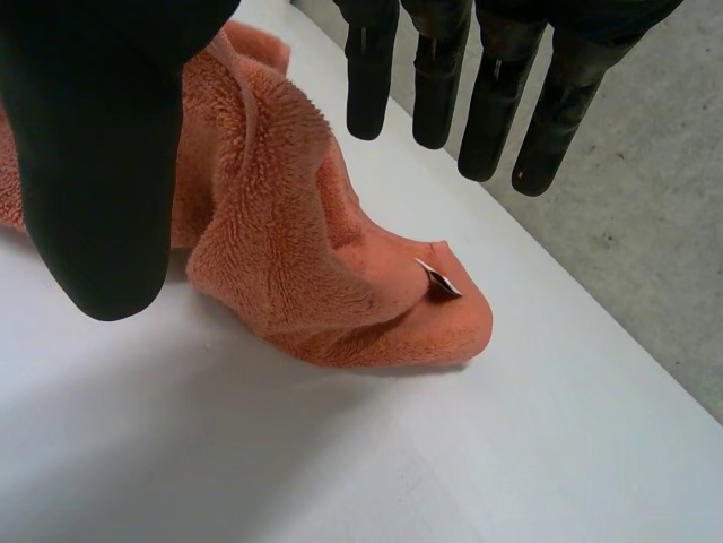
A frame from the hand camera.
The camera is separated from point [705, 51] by 56 centimeters.
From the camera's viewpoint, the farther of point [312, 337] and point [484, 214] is point [484, 214].
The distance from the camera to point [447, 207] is 57 centimeters.
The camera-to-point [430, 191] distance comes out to 58 centimeters.
